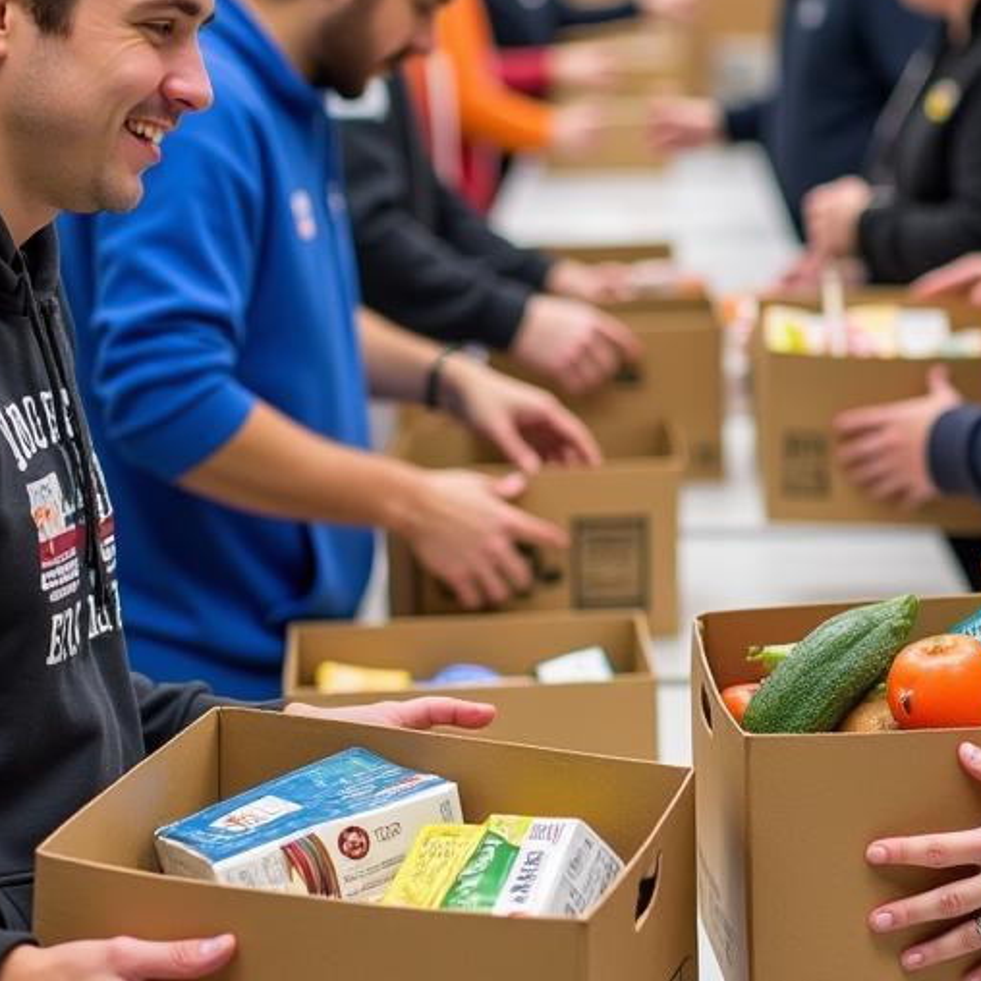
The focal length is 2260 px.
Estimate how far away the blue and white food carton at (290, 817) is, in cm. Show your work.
Opposite edges: (188, 879), (443, 778)
Actual size ~ 17.2 cm
Size in pixels = sqrt((443 - 188)**2 + (879 - 778)**2) = 274 px
Distance = focal length * actual size / size in pixels = 2260 * 17.2 / 274 = 141.9 cm
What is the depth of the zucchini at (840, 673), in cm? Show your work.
Opposite edges: (901, 597), (769, 734)
Actual size ~ 13.2 cm
Size in pixels = sqrt((901 - 769)**2 + (734 - 597)**2) = 190 px
Distance = focal length * actual size / size in pixels = 2260 * 13.2 / 190 = 157.0 cm
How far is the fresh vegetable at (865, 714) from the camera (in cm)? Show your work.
Opposite edges: (839, 729), (898, 729)
Actual size ~ 4.1 cm
Size in pixels = 898 - 839 = 59 px
Distance = focal length * actual size / size in pixels = 2260 * 4.1 / 59 = 157.1 cm
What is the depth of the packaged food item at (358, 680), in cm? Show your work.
Opposite edges: (315, 678), (413, 678)
Actual size ~ 9.7 cm
Size in pixels = 413 - 315 = 98 px
Distance = focal length * actual size / size in pixels = 2260 * 9.7 / 98 = 223.7 cm
